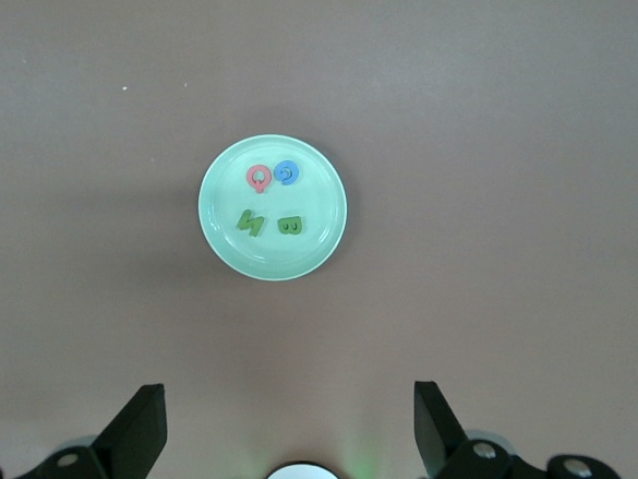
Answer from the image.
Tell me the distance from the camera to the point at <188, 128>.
22.2 inches.
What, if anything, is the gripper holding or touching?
Nothing
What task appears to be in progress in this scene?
Possibly sorting or arranging letter-shaped pieces
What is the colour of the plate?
Pale mint green
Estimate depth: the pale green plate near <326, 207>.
22.8 inches.
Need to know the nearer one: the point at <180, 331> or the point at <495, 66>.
The point at <495, 66>.
